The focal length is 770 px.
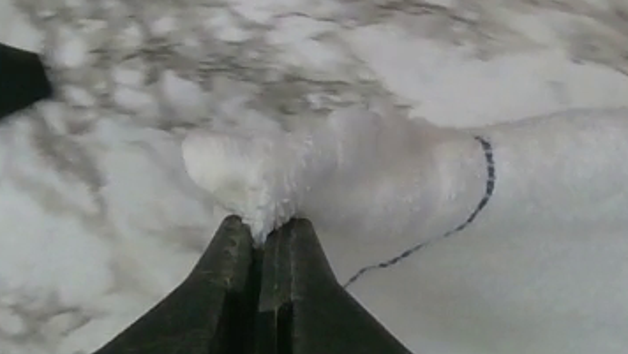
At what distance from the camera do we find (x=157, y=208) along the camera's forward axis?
0.449 m

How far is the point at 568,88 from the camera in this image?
376 mm

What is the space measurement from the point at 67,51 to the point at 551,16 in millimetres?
297

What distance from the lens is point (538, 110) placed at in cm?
38.0

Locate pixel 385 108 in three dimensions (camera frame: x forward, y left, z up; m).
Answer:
(0.409, -0.038, 0.037)

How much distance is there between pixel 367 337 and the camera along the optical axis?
0.088 m

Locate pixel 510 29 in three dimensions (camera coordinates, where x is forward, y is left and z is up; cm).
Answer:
(39.0, -10.1, 7.6)

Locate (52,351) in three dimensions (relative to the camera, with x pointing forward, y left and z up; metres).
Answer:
(0.463, 0.157, -0.105)

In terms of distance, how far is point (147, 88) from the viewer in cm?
46.2

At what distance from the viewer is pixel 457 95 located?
395 mm

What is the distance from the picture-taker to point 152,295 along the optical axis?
44.3 cm

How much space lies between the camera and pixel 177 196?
446 mm

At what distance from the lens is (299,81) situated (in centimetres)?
42.7
